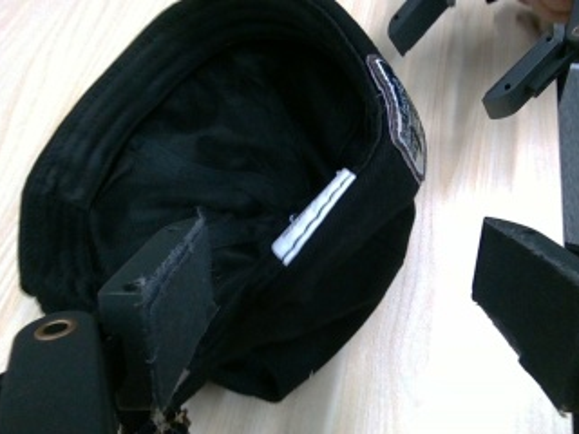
Measured point to point, pixel 107,172 and the white label @ 313,217 are 165 mm apart.
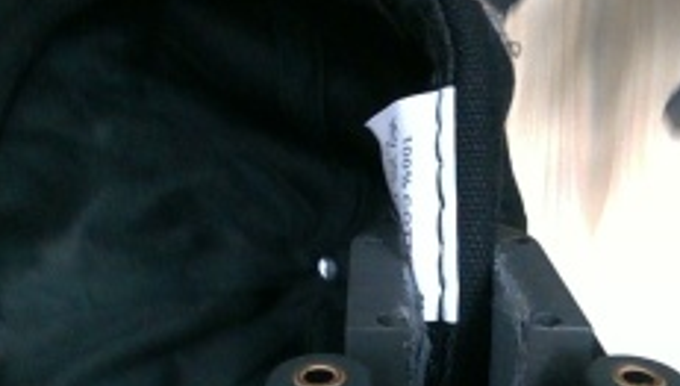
Measured point to point, pixel 575,349 and pixel 448,328 are 22 mm apart.
